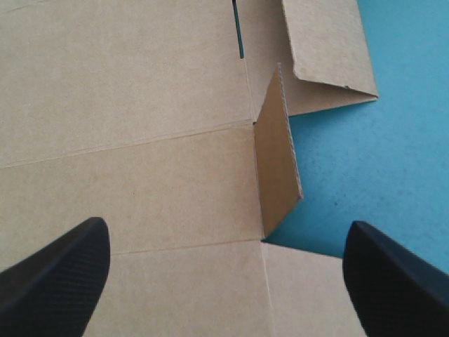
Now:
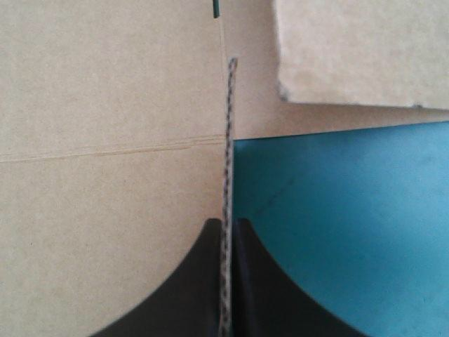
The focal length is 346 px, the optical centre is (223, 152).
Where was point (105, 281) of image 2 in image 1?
[166, 206]
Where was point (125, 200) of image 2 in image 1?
[176, 155]
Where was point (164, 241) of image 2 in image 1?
[202, 175]
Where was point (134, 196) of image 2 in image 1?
[181, 152]
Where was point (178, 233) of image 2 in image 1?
[210, 169]
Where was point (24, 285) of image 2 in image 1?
[108, 219]
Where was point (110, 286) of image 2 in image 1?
[169, 208]
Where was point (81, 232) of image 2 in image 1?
[148, 179]
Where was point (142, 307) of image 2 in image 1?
on the gripper
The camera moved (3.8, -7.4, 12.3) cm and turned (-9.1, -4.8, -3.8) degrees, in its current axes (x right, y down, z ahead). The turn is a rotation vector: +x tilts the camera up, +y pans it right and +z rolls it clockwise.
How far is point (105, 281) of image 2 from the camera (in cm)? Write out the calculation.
Same point in image 1: (166, 206)
Lens distortion: small
With the camera's turn undone = (166, 206) rotated by (9.1, 4.8, 3.8) degrees = (194, 148)
Disparity in y = 148 - 281 = -133 px
Pixels from centre = 148 - 152 = -4 px
Depth = (focal length · move down - pixels from centre · move ahead) / disparity = (346 · (-7.4) - (-4) · 12.3) / (-133) = (-2560.4 - (-49.2)) / (-133) = -2511.2 / (-133) = 18.9 cm
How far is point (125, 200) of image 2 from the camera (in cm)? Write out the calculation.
Same point in image 1: (176, 155)
Lens distortion: small
With the camera's turn undone = (176, 155) rotated by (9.1, 4.8, 3.8) degrees = (207, 98)
Disparity in y = 98 - 200 = -102 px
Pixels from centre = 98 - 152 = -54 px
Depth = (focal length · move down - pixels from centre · move ahead) / disparity = (346 · (-7.4) - (-54) · 12.3) / (-102) = (-2560.4 - (-664.2)) / (-102) = -1896.2 / (-102) = 18.6 cm
